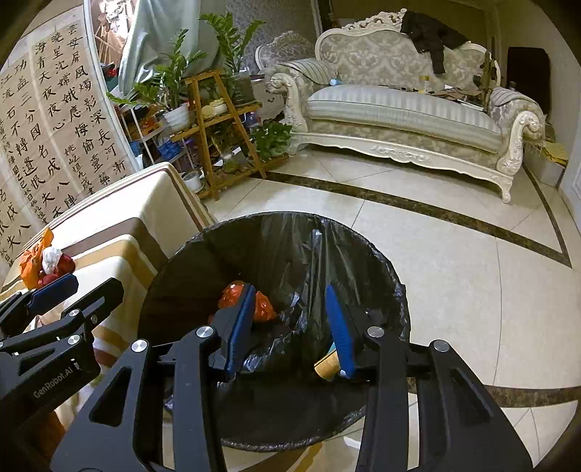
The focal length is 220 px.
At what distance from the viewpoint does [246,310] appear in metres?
0.093

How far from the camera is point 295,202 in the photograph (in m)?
1.216

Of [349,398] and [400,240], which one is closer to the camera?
[349,398]

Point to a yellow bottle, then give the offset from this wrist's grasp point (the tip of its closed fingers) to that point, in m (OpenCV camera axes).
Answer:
(327, 366), offset (0.036, 0.100, 0.073)

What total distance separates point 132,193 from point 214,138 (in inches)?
43.12

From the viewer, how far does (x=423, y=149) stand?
1107 mm

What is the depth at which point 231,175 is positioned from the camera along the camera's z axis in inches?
55.50

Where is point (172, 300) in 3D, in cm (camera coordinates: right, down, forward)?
(-14.6, 8.0, 24.0)

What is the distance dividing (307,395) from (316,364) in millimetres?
40

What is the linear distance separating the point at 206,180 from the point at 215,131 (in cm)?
33.1

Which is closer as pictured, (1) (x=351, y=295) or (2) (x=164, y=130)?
(1) (x=351, y=295)

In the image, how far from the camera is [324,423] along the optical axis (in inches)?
5.18

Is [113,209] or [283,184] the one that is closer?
[113,209]

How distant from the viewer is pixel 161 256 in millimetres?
254

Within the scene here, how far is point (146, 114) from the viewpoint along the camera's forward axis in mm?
1143

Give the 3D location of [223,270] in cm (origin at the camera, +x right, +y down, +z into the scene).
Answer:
(-9.6, 5.1, 30.5)

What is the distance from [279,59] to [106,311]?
3.226 m

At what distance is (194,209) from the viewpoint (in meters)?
0.380
